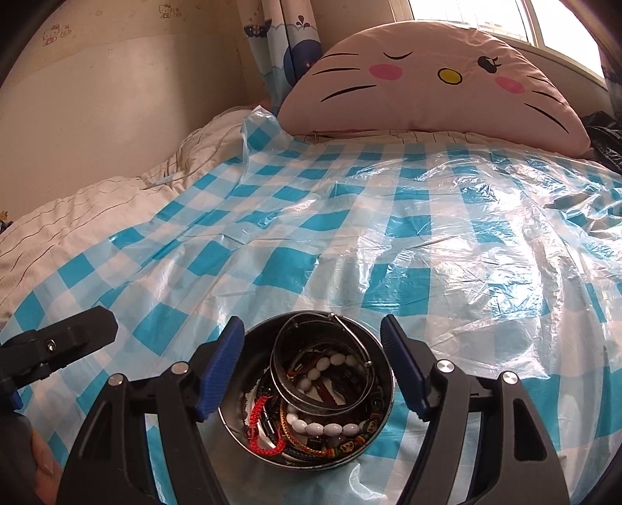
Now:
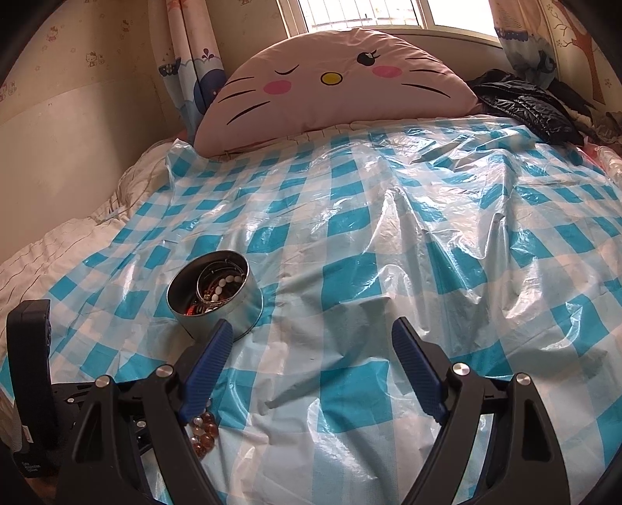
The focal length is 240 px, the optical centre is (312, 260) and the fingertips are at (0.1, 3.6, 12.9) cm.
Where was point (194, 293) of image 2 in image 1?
[265, 357]
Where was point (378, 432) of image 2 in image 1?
out of view
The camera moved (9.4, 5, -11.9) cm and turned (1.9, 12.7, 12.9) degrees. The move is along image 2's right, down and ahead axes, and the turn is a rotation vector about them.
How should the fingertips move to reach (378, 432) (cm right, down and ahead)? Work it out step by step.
In image 1: out of view, so can't triangulate
Estimated depth ~ 11.0 cm
Right of the camera ~ 3.8 cm
Down from the camera ~ 10.1 cm
Offset = (right, down, depth) - fingertips = (3.8, 10.1, 11.0) - (0.1, 3.6, 12.9) = (3.7, 6.5, -1.9) cm
Would the fingertips close on that exact spot? no
